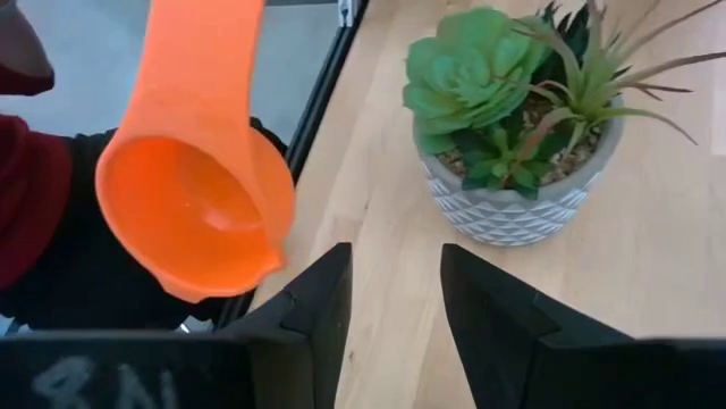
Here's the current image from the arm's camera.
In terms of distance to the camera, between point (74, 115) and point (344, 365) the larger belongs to point (74, 115).
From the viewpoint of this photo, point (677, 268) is 11 inches away.
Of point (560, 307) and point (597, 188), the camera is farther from point (597, 188).
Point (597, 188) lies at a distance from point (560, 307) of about 12 inches.
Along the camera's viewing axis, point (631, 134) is 13 inches out.
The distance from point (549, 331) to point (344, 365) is 12 inches.
